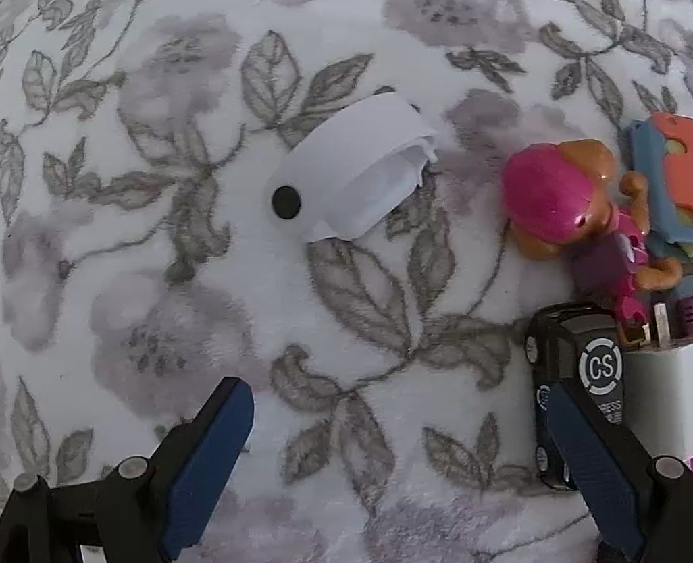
What depth would a depth sensor at the camera report for the surface at (222, 195)? (in cm) Round it.
15 cm
which of the surface at (613, 511) and the toy car at (595, 365) does the camera see from farther away
the toy car at (595, 365)
Between the white cap at (356, 175) and the toy car at (595, 365), what's the distance? (in cm) Round it.
10 cm
